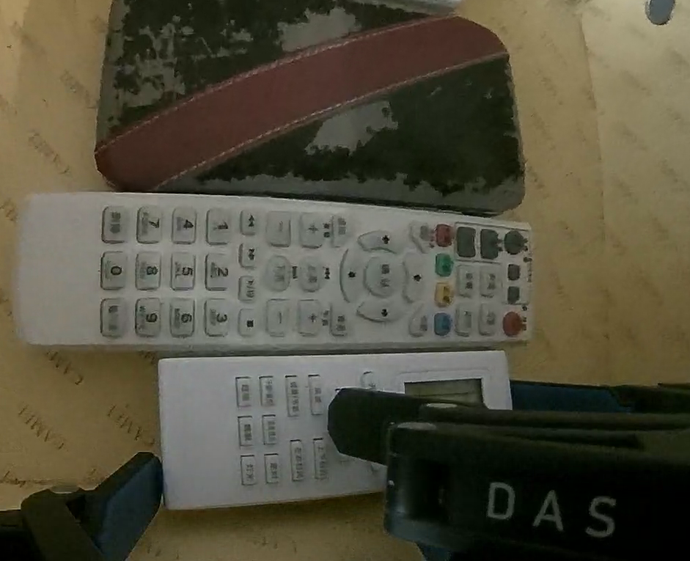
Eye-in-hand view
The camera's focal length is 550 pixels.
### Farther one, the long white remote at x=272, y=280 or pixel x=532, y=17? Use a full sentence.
Between the long white remote at x=272, y=280 and pixel x=532, y=17, the greater distance from the camera belongs to pixel x=532, y=17.

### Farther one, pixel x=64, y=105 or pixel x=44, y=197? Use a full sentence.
Between pixel x=64, y=105 and pixel x=44, y=197, the greater distance from the camera belongs to pixel x=64, y=105.

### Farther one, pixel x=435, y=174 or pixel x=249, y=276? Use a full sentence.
Between pixel x=435, y=174 and pixel x=249, y=276, the greater distance from the camera belongs to pixel x=435, y=174.

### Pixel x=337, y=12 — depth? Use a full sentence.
The estimated depth of pixel x=337, y=12 from the camera is 17 centimeters.

